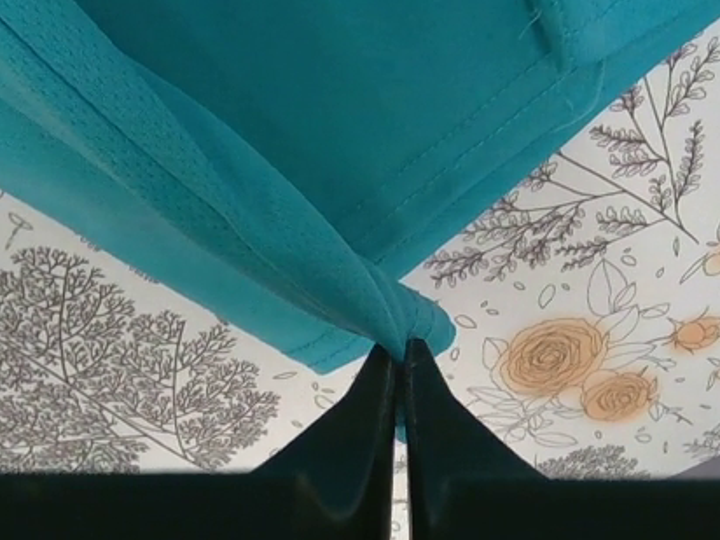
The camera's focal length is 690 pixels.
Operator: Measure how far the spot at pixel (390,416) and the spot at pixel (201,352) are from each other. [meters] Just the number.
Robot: 0.130
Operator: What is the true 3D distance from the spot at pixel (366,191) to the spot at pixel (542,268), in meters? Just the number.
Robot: 0.066
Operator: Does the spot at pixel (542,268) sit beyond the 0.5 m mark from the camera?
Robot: no
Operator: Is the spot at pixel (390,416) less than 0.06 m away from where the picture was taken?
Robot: no
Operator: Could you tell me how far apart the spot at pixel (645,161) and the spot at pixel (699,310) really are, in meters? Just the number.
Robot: 0.072
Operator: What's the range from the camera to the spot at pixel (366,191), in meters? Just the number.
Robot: 0.185
